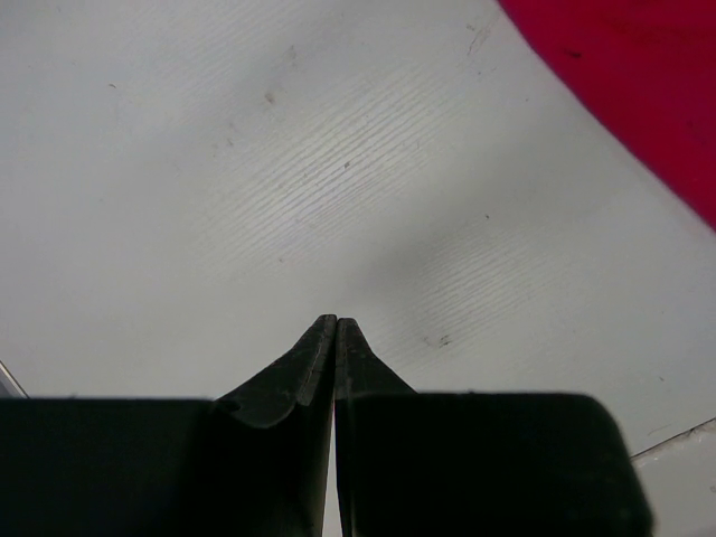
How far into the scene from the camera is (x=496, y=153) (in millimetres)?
263

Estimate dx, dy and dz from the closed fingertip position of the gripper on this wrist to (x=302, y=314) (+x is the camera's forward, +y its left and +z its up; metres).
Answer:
(0.145, 0.028, -0.009)

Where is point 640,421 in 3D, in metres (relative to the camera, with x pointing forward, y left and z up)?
(0.288, -0.192, -0.097)

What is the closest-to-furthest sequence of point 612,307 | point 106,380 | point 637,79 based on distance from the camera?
point 637,79
point 612,307
point 106,380

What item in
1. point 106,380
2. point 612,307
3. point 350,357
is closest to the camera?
point 350,357

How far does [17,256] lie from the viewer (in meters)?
0.304

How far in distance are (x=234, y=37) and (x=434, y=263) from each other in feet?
0.609

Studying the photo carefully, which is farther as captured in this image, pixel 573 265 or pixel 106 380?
pixel 106 380

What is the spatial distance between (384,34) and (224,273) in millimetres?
180

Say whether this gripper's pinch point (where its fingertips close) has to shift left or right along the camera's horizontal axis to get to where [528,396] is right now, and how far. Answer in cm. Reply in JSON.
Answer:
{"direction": "right", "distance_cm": 2.0}

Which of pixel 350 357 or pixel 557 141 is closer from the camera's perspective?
pixel 350 357

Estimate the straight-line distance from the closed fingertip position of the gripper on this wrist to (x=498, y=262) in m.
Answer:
0.161

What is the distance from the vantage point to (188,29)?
0.868 feet

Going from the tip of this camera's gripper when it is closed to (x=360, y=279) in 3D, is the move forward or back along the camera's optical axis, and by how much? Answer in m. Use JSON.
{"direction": "forward", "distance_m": 0.136}

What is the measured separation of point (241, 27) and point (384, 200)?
0.445 feet

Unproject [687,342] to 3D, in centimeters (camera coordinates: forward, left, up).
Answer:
(27.6, -21.3, -4.3)

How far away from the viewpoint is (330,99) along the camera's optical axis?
266mm

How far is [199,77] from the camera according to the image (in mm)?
270

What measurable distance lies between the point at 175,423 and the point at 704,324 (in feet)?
1.102

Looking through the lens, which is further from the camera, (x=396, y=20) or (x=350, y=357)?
(x=396, y=20)

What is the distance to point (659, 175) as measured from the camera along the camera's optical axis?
0.843 ft

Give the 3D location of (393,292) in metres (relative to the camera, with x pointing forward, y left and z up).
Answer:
(0.286, -0.026, -0.011)

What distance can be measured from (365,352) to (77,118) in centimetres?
27.8

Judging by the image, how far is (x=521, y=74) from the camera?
25.4 centimetres

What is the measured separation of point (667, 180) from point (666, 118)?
0.118 feet

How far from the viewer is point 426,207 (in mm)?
273

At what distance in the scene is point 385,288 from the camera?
0.285 metres
